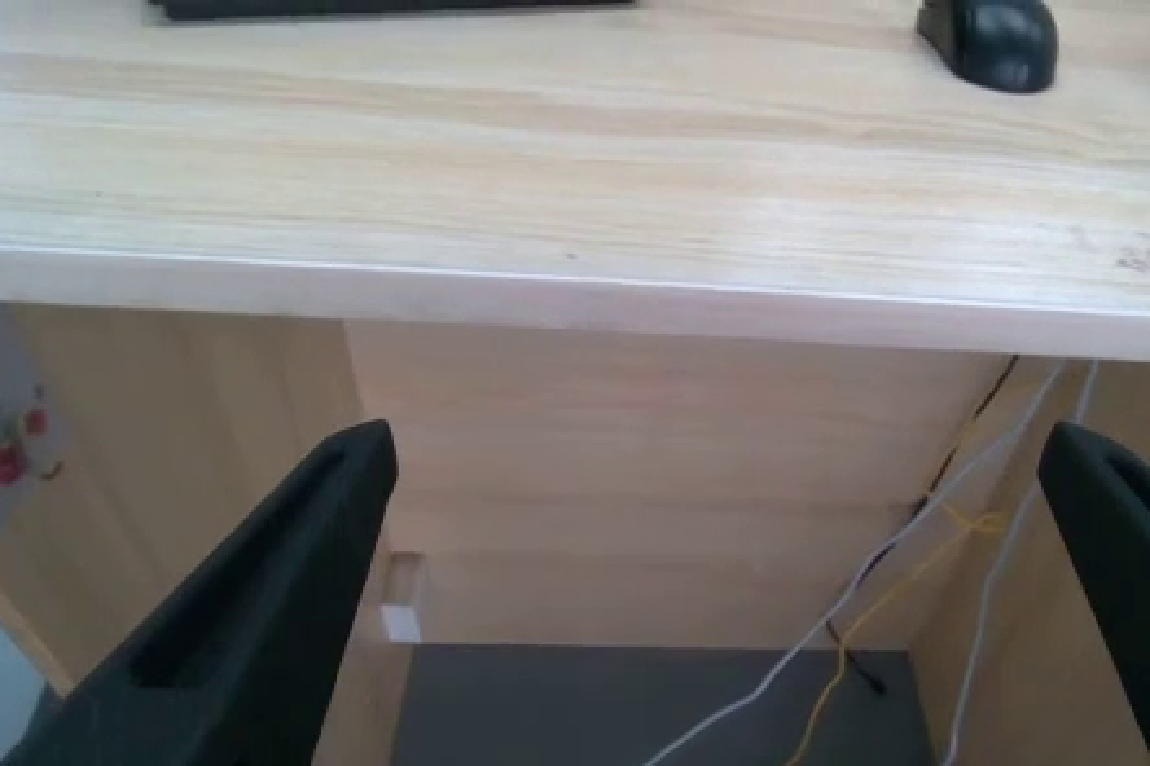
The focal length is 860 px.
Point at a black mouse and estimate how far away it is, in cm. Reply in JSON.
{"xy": [993, 37], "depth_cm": 38.3}
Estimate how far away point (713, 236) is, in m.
0.277
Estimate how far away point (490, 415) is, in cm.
88.9
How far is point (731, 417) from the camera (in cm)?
90.9
